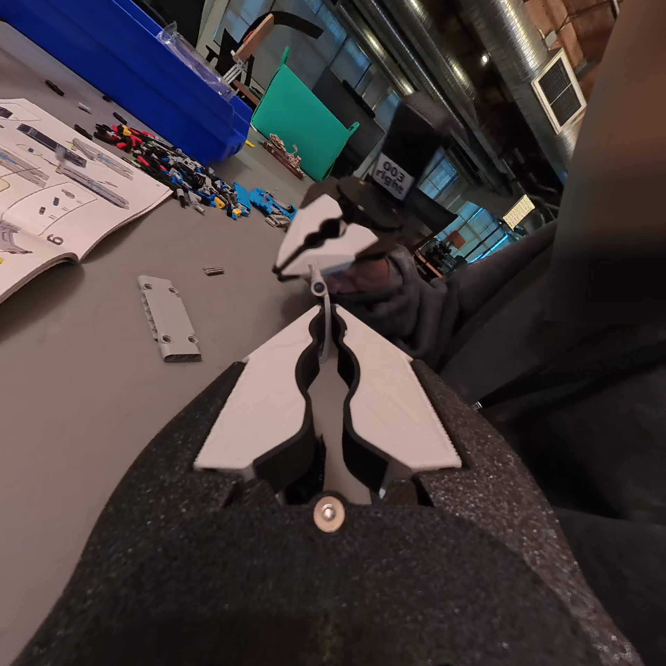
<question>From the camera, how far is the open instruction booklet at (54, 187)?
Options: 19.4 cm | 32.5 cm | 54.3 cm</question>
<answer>19.4 cm</answer>
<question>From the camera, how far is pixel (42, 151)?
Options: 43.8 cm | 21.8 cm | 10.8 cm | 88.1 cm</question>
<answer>21.8 cm</answer>
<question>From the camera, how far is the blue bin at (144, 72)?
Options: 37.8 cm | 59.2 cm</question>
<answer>37.8 cm</answer>
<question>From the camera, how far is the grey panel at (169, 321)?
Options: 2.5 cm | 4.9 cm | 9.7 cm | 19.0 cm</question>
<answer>19.0 cm</answer>
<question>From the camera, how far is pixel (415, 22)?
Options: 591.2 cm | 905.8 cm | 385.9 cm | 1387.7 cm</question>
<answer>385.9 cm</answer>
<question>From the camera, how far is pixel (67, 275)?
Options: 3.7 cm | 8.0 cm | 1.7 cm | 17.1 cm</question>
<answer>17.1 cm</answer>
